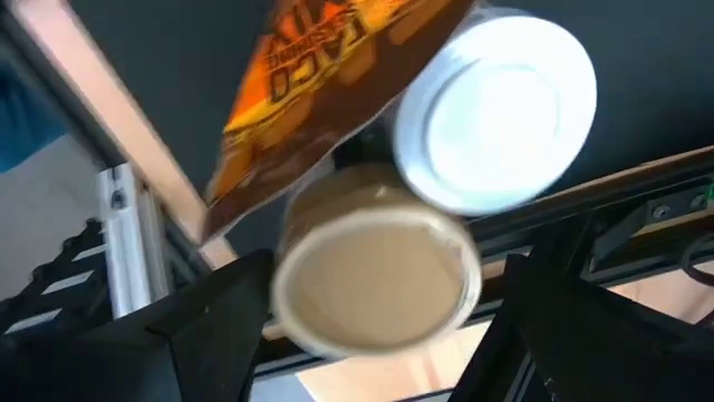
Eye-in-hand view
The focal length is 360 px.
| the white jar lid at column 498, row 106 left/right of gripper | right |
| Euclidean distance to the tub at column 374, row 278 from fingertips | 0.007 meters |
